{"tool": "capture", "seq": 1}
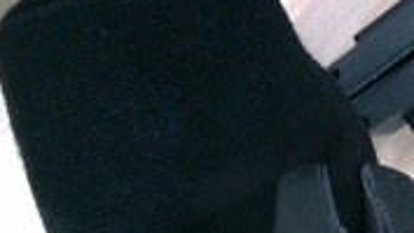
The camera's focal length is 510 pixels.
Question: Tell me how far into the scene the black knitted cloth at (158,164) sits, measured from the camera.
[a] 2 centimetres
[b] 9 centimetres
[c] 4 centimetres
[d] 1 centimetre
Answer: [b] 9 centimetres

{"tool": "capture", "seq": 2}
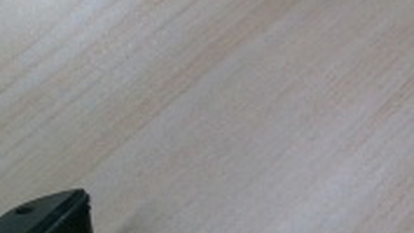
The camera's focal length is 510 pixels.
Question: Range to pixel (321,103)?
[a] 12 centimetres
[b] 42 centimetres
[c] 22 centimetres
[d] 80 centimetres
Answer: [a] 12 centimetres

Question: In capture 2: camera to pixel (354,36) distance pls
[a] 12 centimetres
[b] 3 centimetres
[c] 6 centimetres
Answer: [a] 12 centimetres

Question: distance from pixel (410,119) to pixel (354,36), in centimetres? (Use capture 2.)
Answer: 3 centimetres

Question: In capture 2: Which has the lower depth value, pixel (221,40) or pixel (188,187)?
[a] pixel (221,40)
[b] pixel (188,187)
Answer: [b] pixel (188,187)

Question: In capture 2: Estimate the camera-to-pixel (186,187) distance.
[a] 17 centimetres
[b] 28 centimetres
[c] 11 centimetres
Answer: [c] 11 centimetres

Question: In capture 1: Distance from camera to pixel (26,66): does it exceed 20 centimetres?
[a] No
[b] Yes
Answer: [a] No

